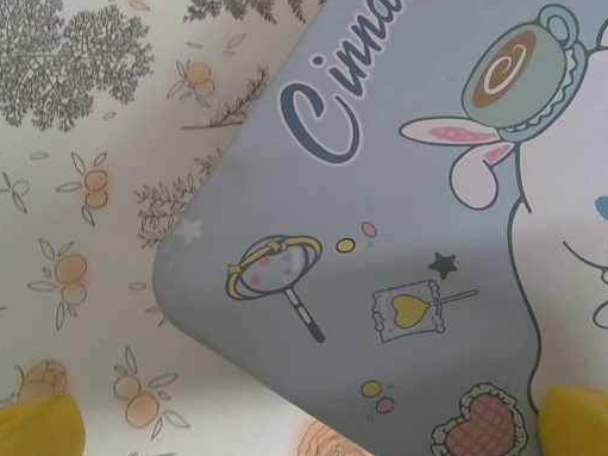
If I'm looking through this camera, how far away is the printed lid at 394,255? 10.0 cm
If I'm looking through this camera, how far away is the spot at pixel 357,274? 10.0 cm
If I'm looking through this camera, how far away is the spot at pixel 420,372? 9.3 cm
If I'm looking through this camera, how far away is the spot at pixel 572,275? 9.7 cm
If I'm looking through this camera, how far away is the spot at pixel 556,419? 8.8 cm
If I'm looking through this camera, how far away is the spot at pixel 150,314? 17.4 cm
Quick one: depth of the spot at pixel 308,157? 10.8 cm
